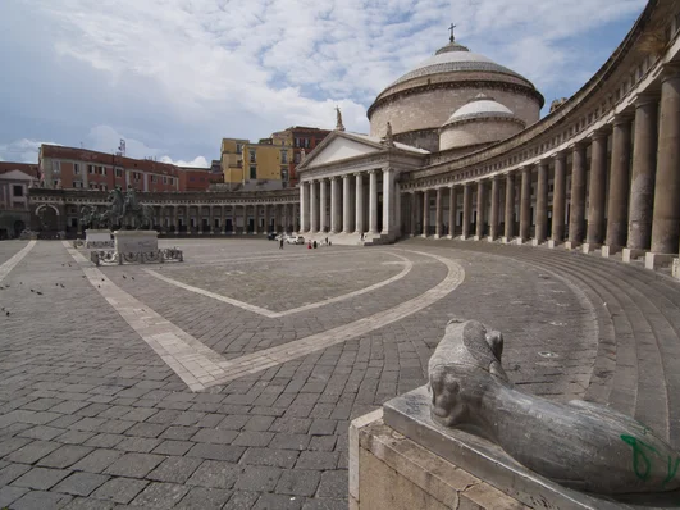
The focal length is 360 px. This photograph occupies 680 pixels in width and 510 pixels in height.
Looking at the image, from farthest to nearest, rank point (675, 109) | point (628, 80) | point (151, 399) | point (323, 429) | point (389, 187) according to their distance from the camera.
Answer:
point (389, 187) > point (628, 80) > point (675, 109) > point (151, 399) > point (323, 429)

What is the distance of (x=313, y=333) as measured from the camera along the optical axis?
684 centimetres

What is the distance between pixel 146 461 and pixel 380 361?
3120mm

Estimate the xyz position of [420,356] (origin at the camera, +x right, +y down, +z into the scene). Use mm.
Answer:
(1241, 1558, 5472)

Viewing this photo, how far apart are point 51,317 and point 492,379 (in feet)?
32.3

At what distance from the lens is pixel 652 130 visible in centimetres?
1041

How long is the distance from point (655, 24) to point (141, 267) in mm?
21648

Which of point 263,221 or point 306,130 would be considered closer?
point 263,221

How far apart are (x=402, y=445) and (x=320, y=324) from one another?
5296mm

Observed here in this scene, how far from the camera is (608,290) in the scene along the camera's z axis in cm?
875

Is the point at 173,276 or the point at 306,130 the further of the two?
the point at 306,130

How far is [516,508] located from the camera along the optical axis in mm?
1651

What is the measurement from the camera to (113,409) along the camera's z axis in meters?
4.29

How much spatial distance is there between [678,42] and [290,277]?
13.0 meters

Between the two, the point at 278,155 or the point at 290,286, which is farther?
the point at 278,155

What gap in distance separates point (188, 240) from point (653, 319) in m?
52.4

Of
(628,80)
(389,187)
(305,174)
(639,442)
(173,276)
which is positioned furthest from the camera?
(305,174)

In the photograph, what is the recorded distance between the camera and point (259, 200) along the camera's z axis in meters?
60.6

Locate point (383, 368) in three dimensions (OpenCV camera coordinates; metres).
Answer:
(0.63, 1.62, 5.12)

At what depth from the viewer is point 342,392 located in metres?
4.48

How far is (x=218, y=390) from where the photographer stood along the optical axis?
4.70 m

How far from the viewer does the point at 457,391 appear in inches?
82.4

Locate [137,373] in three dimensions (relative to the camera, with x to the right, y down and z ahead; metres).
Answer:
(-2.88, 1.69, 5.25)
